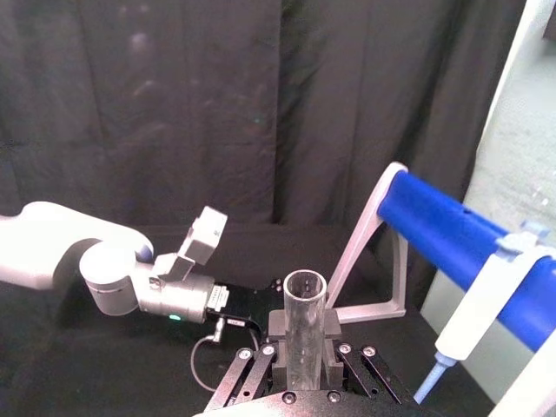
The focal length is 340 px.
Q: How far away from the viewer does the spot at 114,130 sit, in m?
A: 0.740 meters
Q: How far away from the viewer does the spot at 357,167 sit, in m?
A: 0.848 meters
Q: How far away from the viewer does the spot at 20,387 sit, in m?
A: 0.421 meters
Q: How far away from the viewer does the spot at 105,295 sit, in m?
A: 0.395 meters
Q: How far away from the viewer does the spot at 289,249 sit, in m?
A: 0.782 meters
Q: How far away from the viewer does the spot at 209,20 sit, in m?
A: 0.666 meters
